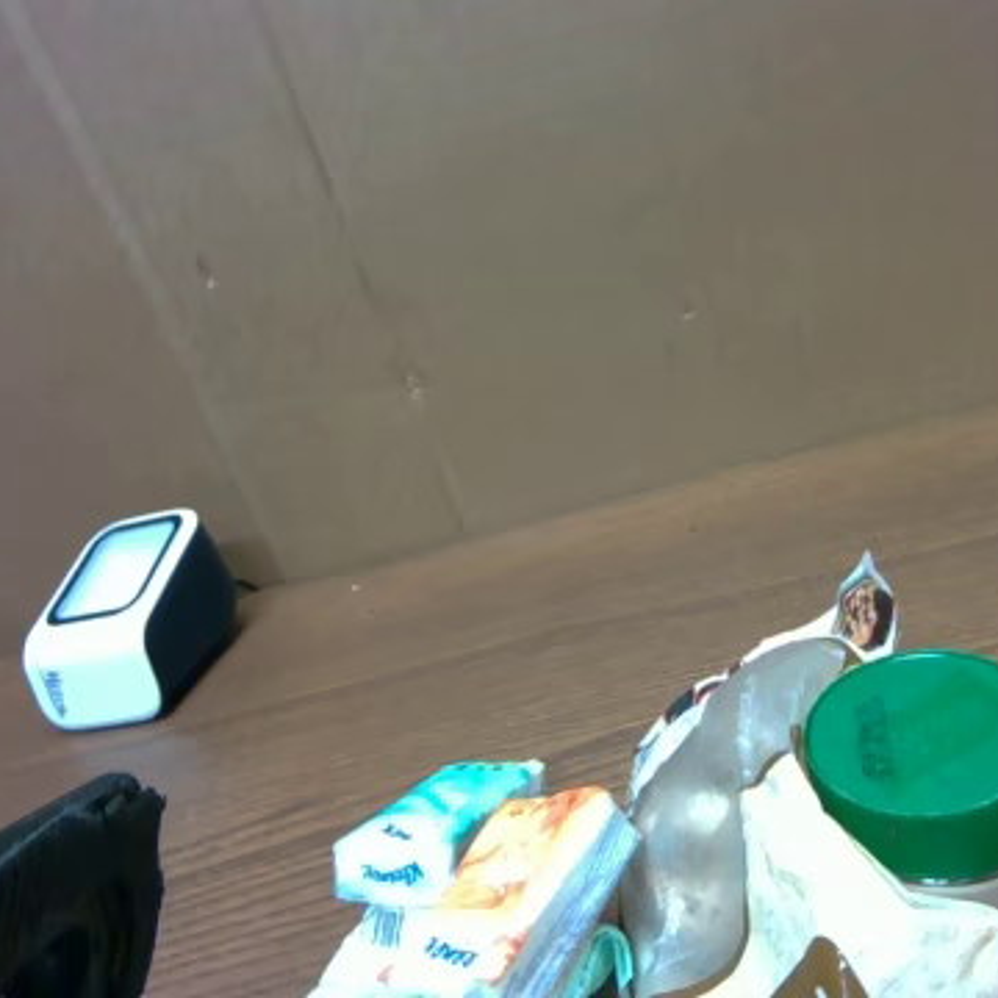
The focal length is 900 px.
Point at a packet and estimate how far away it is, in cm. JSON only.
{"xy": [397, 855], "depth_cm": 30.8}
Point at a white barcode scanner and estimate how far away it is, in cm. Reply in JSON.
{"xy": [131, 633], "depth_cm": 51.7}
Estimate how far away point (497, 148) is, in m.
0.54
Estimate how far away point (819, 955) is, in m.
0.20
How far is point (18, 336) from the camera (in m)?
0.60
